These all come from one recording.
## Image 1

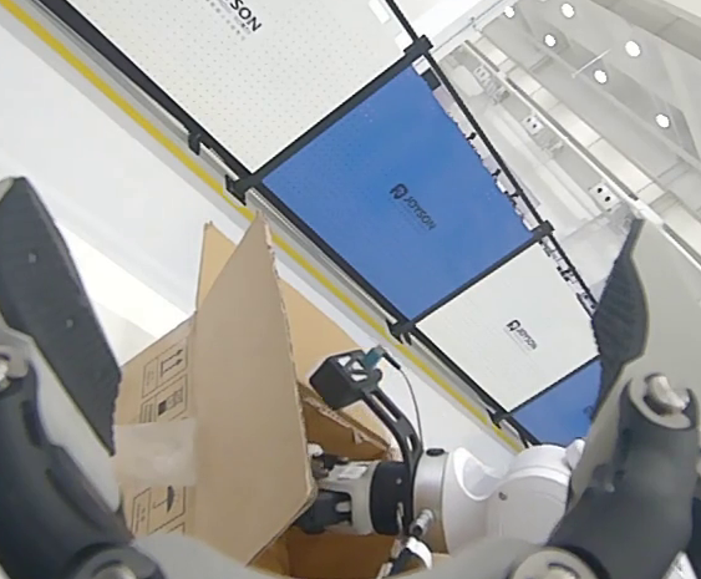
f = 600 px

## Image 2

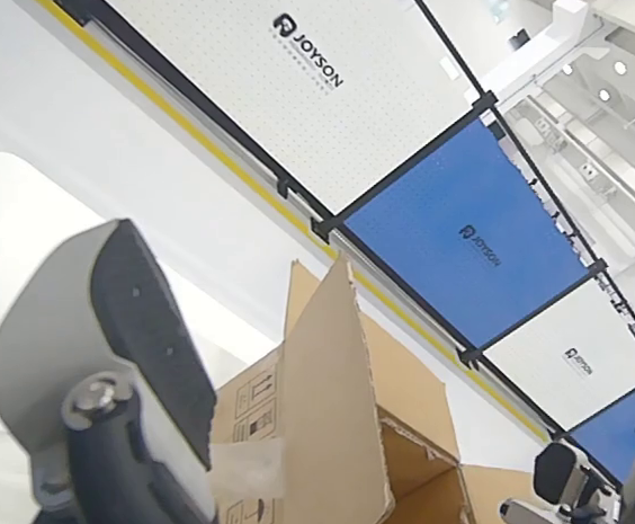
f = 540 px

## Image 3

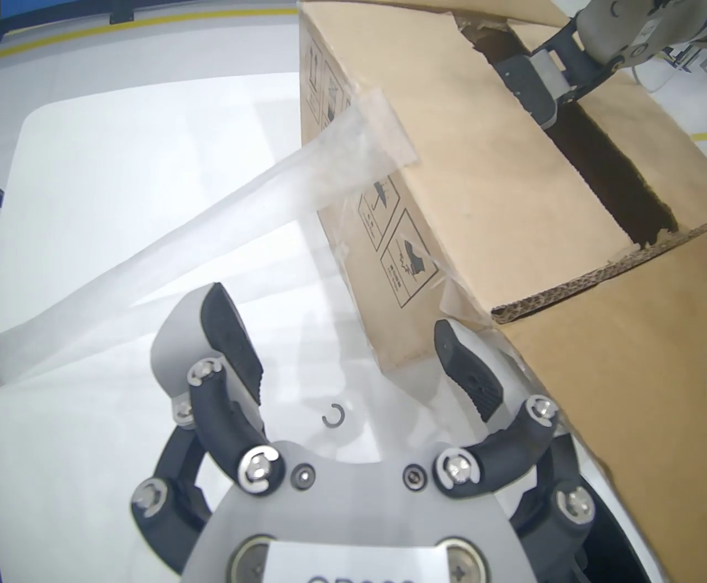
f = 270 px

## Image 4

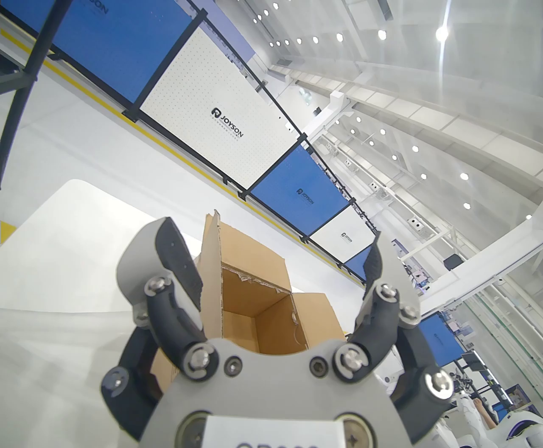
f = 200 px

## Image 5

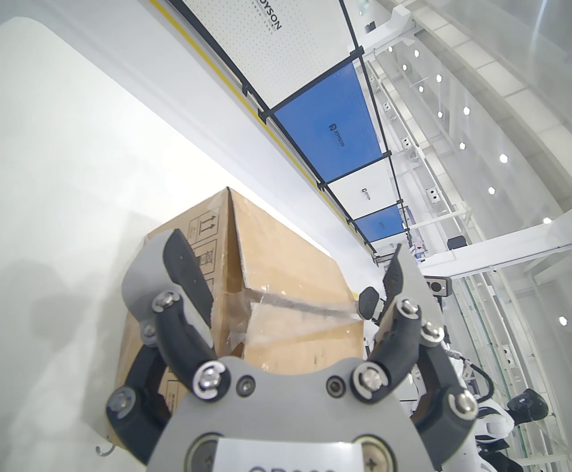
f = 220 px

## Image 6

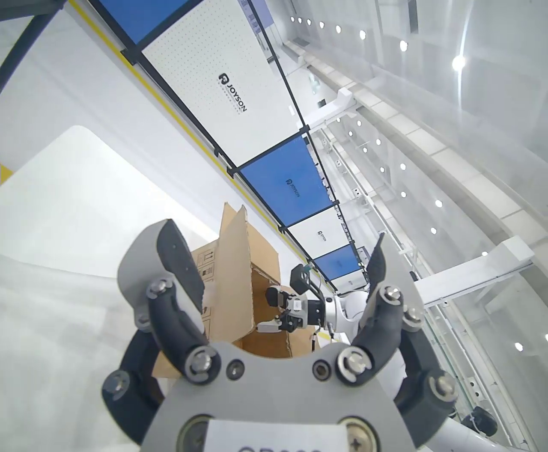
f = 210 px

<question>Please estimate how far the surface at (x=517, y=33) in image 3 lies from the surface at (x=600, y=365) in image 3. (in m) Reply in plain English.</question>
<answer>Somewhere around 0.29 m.</answer>
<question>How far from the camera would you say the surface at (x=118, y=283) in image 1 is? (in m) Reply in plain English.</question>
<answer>Looks like 0.71 m.</answer>
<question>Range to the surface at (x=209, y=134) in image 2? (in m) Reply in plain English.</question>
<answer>Close to 2.60 m.</answer>
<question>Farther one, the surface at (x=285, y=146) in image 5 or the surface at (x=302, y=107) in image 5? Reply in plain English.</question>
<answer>the surface at (x=285, y=146) in image 5</answer>
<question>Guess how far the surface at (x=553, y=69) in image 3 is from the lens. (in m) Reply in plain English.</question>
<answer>It's roughly 0.16 m from the lens.</answer>
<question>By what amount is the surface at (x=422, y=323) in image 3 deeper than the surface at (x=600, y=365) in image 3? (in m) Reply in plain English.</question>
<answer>Looks like 0.05 m.</answer>
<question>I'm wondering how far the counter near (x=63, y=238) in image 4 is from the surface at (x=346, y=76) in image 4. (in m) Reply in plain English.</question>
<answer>Roughly 9.17 m.</answer>
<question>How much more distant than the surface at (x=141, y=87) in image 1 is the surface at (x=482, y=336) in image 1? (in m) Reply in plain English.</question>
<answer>It's 1.56 m deeper.</answer>
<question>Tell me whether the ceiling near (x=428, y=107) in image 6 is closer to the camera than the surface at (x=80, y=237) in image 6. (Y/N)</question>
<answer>N</answer>
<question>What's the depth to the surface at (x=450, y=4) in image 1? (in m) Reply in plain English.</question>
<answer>The camera is 7.40 m from the surface at (x=450, y=4) in image 1.</answer>
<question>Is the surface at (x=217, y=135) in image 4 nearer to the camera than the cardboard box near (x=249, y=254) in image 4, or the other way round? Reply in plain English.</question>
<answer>The cardboard box near (x=249, y=254) in image 4 is the nearer one.</answer>
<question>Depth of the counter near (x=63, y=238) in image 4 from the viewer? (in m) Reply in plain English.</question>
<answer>Maybe 0.37 m.</answer>
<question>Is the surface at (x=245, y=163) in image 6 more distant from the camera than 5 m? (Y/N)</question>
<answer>N</answer>
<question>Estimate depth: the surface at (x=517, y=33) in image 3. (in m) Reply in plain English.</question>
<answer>Around 0.21 m.</answer>
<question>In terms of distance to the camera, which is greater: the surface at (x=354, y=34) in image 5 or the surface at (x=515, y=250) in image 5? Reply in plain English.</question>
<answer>The surface at (x=515, y=250) in image 5 is further.</answer>
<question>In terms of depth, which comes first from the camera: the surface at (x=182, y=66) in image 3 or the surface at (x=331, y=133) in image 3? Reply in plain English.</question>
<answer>The surface at (x=331, y=133) in image 3 is closer.</answer>
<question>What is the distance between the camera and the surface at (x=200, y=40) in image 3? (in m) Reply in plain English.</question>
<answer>It's 1.35 m away.</answer>
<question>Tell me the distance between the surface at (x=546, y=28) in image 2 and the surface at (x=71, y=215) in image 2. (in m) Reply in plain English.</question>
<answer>Roughly 8.30 m in a straight line.</answer>
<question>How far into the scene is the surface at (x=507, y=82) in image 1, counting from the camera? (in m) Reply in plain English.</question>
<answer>About 7.58 m.</answer>
